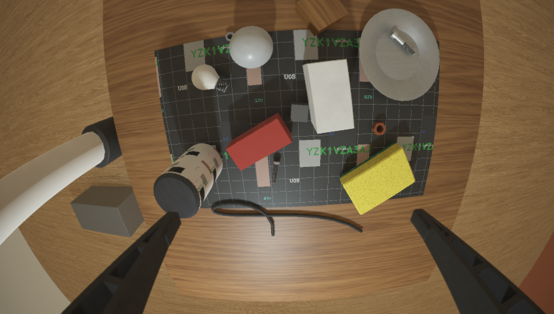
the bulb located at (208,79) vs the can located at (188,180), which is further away the bulb
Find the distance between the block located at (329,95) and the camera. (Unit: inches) about 10.1 inches
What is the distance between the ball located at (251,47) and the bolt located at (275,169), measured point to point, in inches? about 7.5 inches
